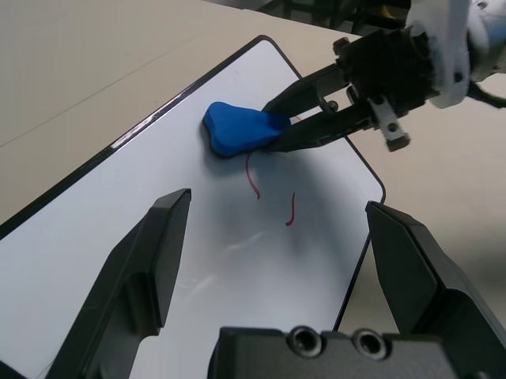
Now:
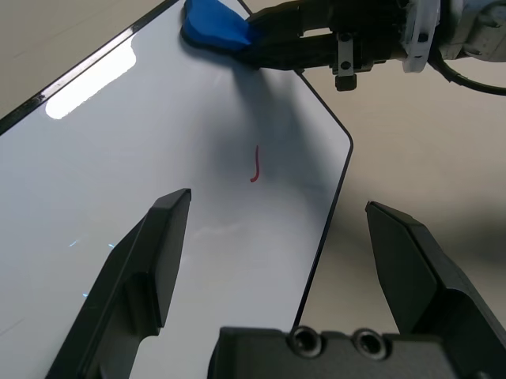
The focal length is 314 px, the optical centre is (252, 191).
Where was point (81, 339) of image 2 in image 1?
on the gripper
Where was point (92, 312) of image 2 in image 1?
on the gripper
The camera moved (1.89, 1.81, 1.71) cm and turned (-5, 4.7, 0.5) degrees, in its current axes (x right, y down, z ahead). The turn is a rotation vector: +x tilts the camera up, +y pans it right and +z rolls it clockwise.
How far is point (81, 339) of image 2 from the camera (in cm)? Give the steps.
Same point in image 1: it moves with the camera, so can't triangulate
Depth by eye ~ 6.0 cm
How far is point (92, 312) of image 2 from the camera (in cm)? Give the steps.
Same point in image 1: it moves with the camera, so can't triangulate
Depth by eye ~ 6.5 cm
